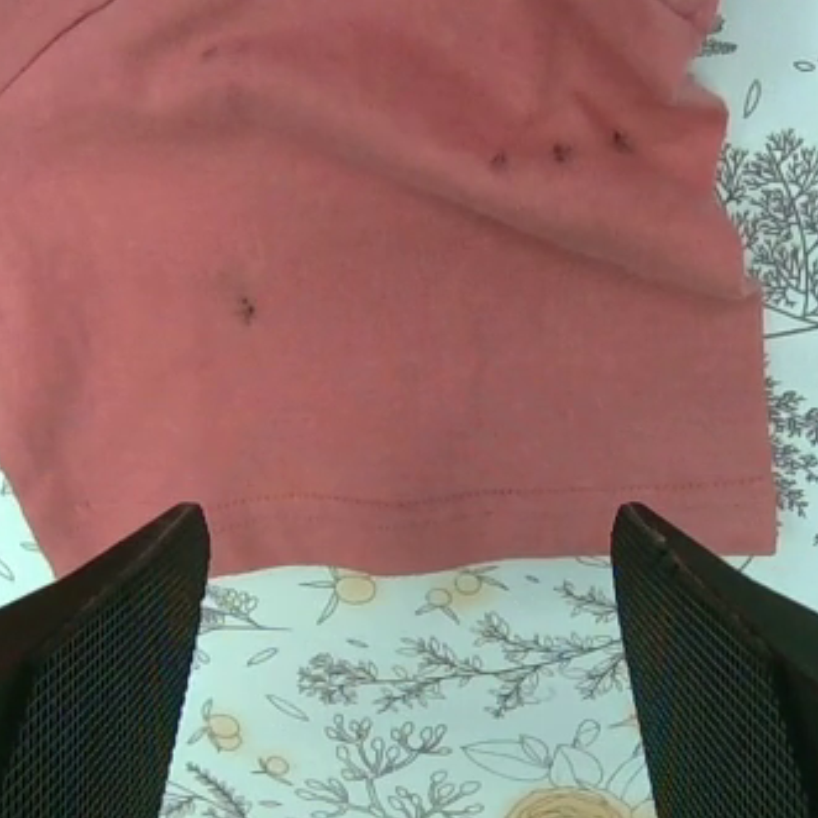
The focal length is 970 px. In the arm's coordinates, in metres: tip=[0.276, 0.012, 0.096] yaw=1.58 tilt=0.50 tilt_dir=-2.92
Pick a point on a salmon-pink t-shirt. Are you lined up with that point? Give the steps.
Salmon-pink t-shirt: pixel (270, 122)
Going straight down, the gripper lands at: (454, 342)
Error right in the image ≈ -0.041 m
Error up in the image ≈ 0.049 m
Image right, in the arm's axes = (cos(yaw), sin(yaw)) = (cos(1.58), sin(1.58)) = (-0.009, 1.000)
Image up, in the arm's axes = (-sin(yaw), cos(yaw)) = (-1.000, -0.009)
Move = error right · image right + error up · image up = -0.041 · (-0.009, 1.000) + 0.049 · (-1.000, -0.009) = (-0.049, -0.041) m
Goal = tip + move = (0.276, 0.012) + (-0.049, -0.041) = (0.227, -0.029) m
Length of the move = √((-0.049)² + (-0.041)²) = 0.064 m
Lined up (within 0.02 m)? 0.064 ≥ 0.02, so no
